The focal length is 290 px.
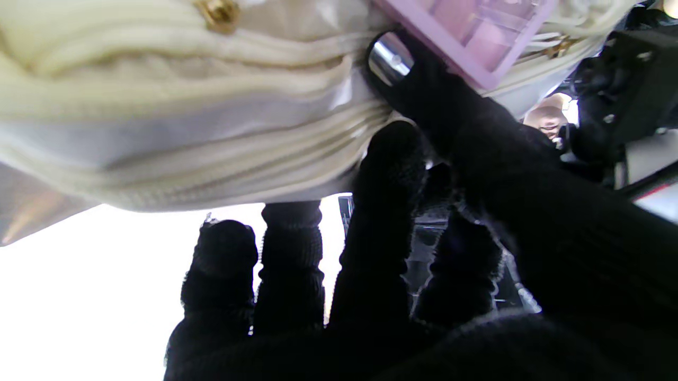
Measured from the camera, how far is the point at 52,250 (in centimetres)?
35.2

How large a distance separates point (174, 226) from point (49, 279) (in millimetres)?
194

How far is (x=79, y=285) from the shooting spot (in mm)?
374

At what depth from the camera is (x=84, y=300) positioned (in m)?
0.377

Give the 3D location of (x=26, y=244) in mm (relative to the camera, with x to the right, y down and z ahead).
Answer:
(-362, 63, 328)

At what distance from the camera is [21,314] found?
0.315 metres

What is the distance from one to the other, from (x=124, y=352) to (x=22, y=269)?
181mm

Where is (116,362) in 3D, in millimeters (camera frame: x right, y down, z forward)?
(-316, 246, 405)

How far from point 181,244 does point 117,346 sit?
0.181 meters

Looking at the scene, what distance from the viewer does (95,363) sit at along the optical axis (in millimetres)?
379

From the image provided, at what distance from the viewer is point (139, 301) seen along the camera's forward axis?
44.7 cm

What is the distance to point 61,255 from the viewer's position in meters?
0.360

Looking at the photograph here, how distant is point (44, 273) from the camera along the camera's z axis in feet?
1.117

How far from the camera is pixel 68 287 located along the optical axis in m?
0.361

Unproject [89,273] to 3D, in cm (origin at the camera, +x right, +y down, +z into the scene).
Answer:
(-33.8, 11.4, 38.6)
